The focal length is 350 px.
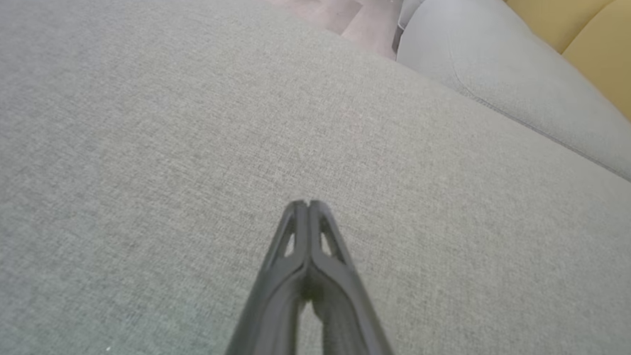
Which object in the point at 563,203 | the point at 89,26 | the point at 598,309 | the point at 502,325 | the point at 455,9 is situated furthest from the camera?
the point at 455,9

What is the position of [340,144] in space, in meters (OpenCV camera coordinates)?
(0.016, -0.021, 0.227)

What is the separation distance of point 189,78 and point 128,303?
0.485 feet

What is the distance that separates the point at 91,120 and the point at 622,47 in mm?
1515

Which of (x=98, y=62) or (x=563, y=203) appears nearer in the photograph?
(x=98, y=62)

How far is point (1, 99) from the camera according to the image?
16.0 cm

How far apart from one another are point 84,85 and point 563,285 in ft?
0.983

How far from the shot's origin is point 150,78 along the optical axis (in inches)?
8.18

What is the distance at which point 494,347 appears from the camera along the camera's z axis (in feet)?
0.531

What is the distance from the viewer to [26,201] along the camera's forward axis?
0.436ft

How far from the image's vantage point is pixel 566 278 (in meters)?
0.212

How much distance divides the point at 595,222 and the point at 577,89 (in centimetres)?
66.8

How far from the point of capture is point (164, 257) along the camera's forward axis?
13.8 cm

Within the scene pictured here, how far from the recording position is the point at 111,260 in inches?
5.13

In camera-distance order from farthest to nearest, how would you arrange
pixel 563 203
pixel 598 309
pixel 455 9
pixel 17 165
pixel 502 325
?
pixel 455 9 → pixel 563 203 → pixel 598 309 → pixel 502 325 → pixel 17 165

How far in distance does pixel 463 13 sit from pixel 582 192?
906 mm

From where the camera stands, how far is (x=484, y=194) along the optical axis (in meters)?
0.244

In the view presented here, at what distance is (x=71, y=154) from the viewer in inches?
6.05

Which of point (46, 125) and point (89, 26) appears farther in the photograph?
point (89, 26)

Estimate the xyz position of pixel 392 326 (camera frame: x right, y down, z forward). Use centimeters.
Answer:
(3.4, 6.6, 15.2)

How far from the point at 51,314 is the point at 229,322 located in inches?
2.40

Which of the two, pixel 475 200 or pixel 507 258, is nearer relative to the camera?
pixel 507 258

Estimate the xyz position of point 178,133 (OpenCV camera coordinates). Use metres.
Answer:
(-0.073, -0.024, 0.184)
